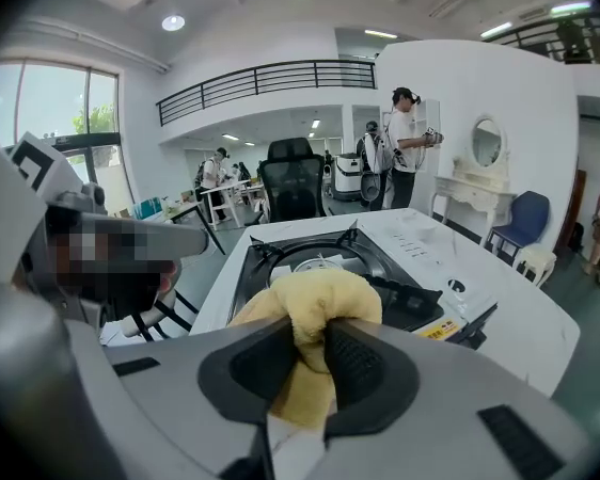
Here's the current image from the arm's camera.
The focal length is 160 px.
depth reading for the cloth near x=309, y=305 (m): 0.09
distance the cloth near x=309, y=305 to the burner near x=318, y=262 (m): 0.13
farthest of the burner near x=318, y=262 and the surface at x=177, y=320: surface at x=177, y=320
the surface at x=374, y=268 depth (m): 0.20
